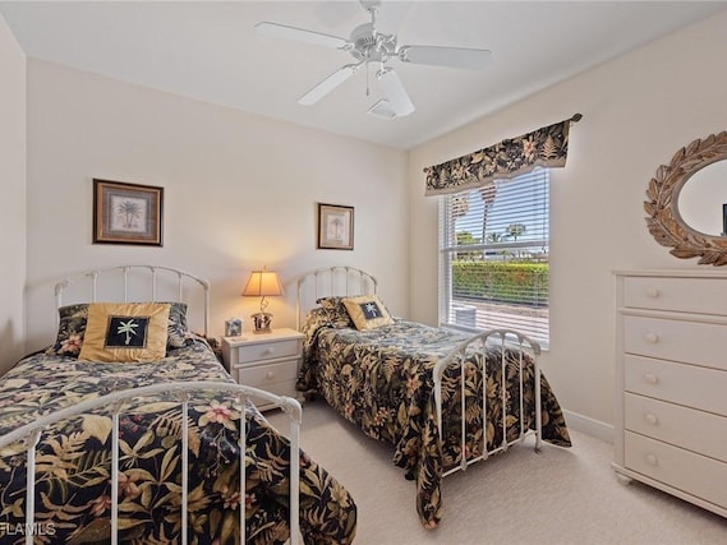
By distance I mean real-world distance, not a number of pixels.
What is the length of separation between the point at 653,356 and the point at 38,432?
8.07ft

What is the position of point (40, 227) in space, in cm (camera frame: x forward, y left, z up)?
(248, 218, 30)

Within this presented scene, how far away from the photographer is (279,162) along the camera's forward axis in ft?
11.1

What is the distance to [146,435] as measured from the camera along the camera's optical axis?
3.57 feet

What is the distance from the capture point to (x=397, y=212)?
415 cm

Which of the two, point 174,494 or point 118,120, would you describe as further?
point 118,120

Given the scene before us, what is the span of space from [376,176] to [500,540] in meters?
3.36

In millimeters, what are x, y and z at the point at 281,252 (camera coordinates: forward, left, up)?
(3405, 771, 197)

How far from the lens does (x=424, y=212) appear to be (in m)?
4.02

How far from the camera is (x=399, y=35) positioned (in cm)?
215

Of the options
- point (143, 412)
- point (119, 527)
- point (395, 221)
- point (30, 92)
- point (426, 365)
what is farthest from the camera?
point (395, 221)

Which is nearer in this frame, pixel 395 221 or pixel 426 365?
pixel 426 365

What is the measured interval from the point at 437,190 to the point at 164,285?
8.79ft

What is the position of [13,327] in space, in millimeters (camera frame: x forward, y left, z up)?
(2254, 2138, -335)

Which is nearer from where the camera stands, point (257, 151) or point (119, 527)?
point (119, 527)

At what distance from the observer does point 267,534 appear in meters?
1.16

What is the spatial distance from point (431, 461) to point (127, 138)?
3.05m

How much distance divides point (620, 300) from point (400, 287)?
8.04ft

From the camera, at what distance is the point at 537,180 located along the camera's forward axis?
2866 millimetres

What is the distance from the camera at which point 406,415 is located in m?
1.90

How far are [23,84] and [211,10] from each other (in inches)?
57.5

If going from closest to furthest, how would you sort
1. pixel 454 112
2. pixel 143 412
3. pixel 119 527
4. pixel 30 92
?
pixel 119 527, pixel 143 412, pixel 30 92, pixel 454 112

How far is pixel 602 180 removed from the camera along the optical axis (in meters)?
2.41
